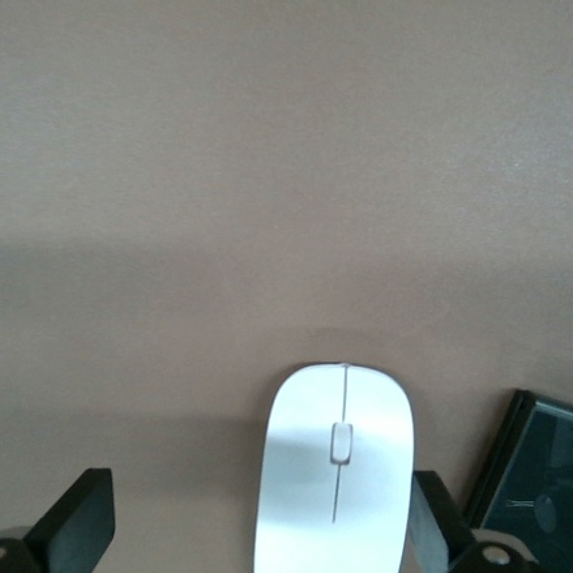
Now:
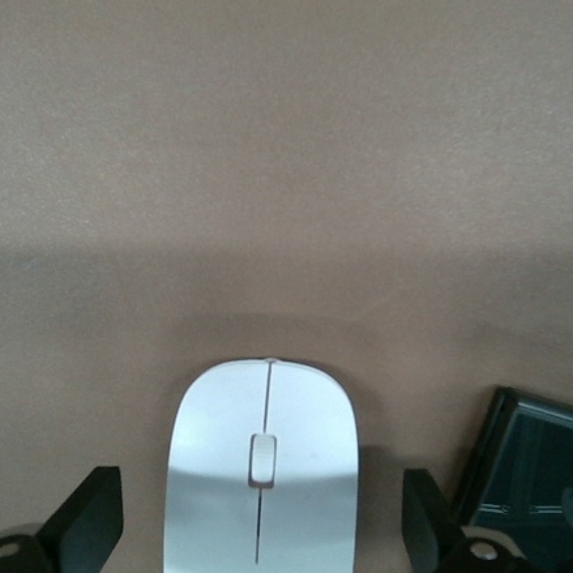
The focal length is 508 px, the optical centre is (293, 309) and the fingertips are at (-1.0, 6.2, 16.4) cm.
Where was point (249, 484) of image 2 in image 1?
[330, 461]
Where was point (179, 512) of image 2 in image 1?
[274, 482]
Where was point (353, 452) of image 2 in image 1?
[410, 438]
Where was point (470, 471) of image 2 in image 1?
[492, 460]
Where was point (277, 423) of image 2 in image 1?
[353, 415]
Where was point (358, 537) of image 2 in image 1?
[409, 510]
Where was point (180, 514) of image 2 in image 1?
[275, 483]
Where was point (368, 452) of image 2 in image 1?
[415, 440]
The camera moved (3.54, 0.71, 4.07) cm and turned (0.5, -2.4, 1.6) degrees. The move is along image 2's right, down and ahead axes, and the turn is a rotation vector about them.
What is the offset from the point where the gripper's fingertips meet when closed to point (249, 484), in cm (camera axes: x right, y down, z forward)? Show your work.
Same point in image 1: (330, 461)
Lens distortion: small
With the camera's turn undone = (330, 461) rotated by (-0.5, 2.4, -1.6) degrees = (356, 465)
Shift in x = 356 - 249 = 107 px
Pixels from centre = 356 - 293 = 63 px
Depth = (focal length * move right - pixels from centre * move ahead) / shift = (508 * 3.54 - 63 * 4.07) / 107 = (1798.32 - 256.41) / 107 = 1541.91 / 107 = 14.4 cm
Right of the camera = (x - centre x) * depth / focal length = (249 - 293) * 14.4 / 508 = -1.2 cm
Down from the camera = (y - centre y) * depth / focal length = (484 - 309) * 14.4 / 508 = 5.0 cm
Offset = (right, down, depth) - fingertips = (-1.2, 5.0, 14.4) - (-1.0, 6.2, 16.4) = (-0.2, -1.2, -2.0) cm
Between the fingers? maybe
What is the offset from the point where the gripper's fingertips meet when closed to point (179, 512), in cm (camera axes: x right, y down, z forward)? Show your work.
Same point in image 1: (274, 482)
Lens distortion: small
With the camera's turn undone = (274, 482) rotated by (-0.5, 2.4, -1.6) degrees = (300, 487)
Shift in x = 300 - 179 = 121 px
Pixels from centre = 300 - 293 = 7 px
Depth = (focal length * move right - pixels from centre * move ahead) / shift = (508 * 3.54 - 7 * 4.07) / 121 = (1798.32 - 28.49) / 121 = 1769.83 / 121 = 14.6 cm
Right of the camera = (x - centre x) * depth / focal length = (179 - 293) * 14.6 / 508 = -3.3 cm
Down from the camera = (y - centre y) * depth / focal length = (512 - 309) * 14.6 / 508 = 5.8 cm
Offset = (right, down, depth) - fingertips = (-3.3, 5.8, 14.6) - (-1.0, 6.2, 16.4) = (-2.3, -0.4, -1.8) cm
Between the fingers? maybe
